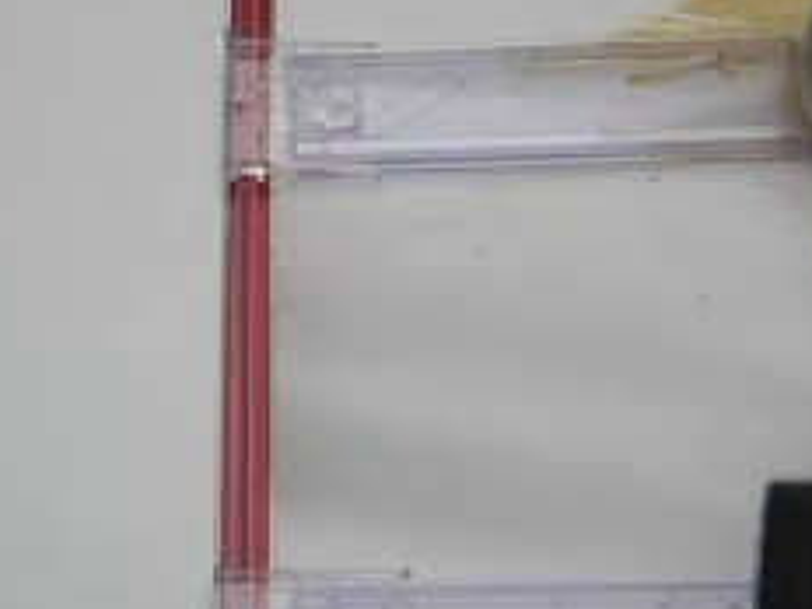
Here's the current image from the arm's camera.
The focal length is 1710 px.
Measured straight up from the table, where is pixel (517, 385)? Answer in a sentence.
Its height is 0.0 cm.

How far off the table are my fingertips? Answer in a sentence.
The tips are 21.4 cm up.

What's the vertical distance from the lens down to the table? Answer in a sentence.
The camera is at 33.0 cm.

